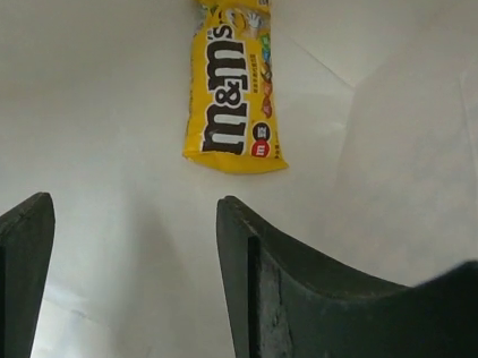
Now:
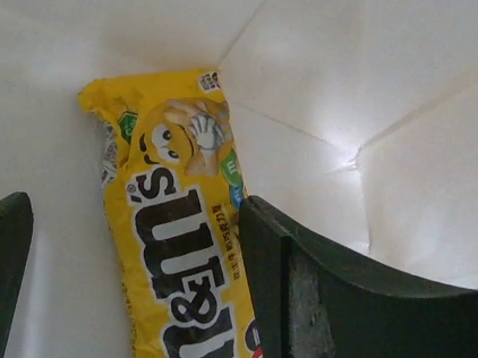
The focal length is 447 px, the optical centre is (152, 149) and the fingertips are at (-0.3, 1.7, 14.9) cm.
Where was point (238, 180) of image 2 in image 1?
[268, 49]
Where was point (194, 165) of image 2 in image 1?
[244, 32]
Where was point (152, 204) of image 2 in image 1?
[217, 40]
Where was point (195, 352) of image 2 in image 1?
[223, 120]
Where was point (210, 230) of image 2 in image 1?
[245, 62]
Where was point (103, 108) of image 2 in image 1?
out of view
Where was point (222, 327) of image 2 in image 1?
[241, 112]
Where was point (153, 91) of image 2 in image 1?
out of view
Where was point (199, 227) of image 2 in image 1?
[240, 58]
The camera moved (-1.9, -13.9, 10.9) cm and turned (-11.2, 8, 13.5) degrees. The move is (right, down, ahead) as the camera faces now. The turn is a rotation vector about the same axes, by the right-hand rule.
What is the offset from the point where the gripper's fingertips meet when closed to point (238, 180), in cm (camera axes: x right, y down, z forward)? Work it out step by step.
Match in image 1: (268, 49)
Lens distortion: small
Corrected for the turn = (268, 49) rotated by (11.2, -8, -13.5) degrees = (171, -63)
Shift in y = -63 - 180 = -243 px
Pixels from centre = -63 - 149 = -212 px
Depth = (focal length · move down - pixels from centre · move ahead) / shift = (447 · (-13.9) - (-212) · 10.9) / (-243) = (-6213.3 - (-2310.8)) / (-243) = -3902.5 / (-243) = 16.1 cm
Right of the camera = (x - centre x) · depth / focal length = (238 - 152) · 16.1 / 447 = 3.1 cm
Down from the camera = (y - centre y) · depth / focal length = (180 - 149) · 16.1 / 447 = 1.1 cm
From the fingertips = (right, down, depth) - fingertips = (3.1, 1.1, 16.1) - (-0.3, 1.7, 14.9) = (3.4, -0.6, 1.2) cm
Between the fingers? maybe
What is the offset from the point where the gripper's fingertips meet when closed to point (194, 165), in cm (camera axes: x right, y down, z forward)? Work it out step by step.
Match in image 1: (244, 32)
Lens distortion: small
Corrected for the turn = (244, 32) rotated by (11.2, -8, -13.5) degrees = (143, -77)
Shift in y = -77 - 165 = -242 px
Pixels from centre = -77 - 149 = -226 px
Depth = (focal length · move down - pixels from centre · move ahead) / shift = (447 · (-13.9) - (-226) · 10.9) / (-242) = (-6213.3 - (-2463.4)) / (-242) = -3749.9 / (-242) = 15.5 cm
Right of the camera = (x - centre x) · depth / focal length = (194 - 152) · 15.5 / 447 = 1.5 cm
Down from the camera = (y - centre y) · depth / focal length = (165 - 149) · 15.5 / 447 = 0.6 cm
From the fingertips = (right, down, depth) - fingertips = (1.5, 0.6, 15.5) - (-0.3, 1.7, 14.9) = (1.8, -1.1, 0.6) cm
Between the fingers? maybe
